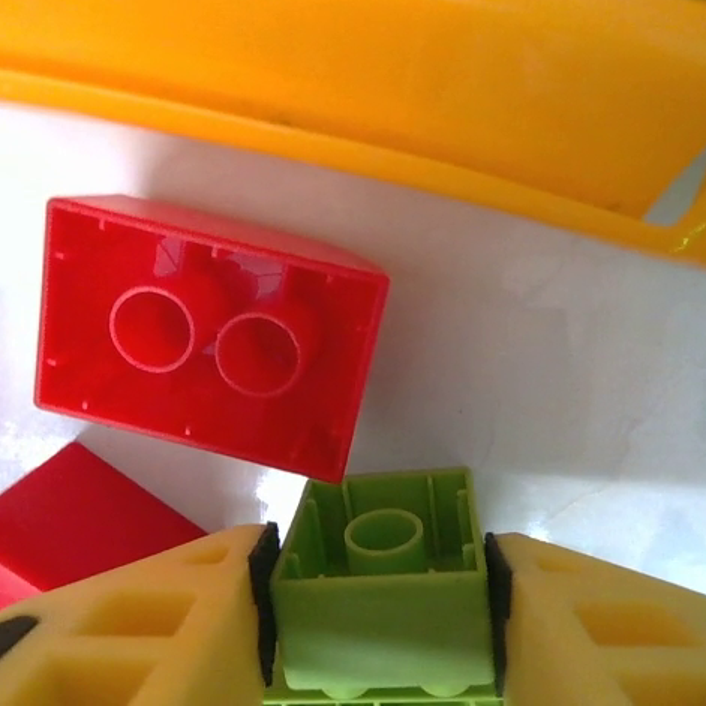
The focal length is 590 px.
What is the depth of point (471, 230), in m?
0.099
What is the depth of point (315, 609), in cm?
8.5
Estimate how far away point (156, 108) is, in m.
0.066
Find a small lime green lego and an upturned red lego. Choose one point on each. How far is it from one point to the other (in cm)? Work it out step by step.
Small lime green lego: pixel (381, 594), depth ≈ 8.3 cm
Upturned red lego: pixel (206, 338), depth ≈ 8.5 cm
Gap in the image plane ≈ 4.4 cm
Depth gap = 8.5 - 8.3 = 0.2 cm
Distance = √(gap in the image plane² + depth gap²) = √(4.4² + 0.2²) = 4.4 cm
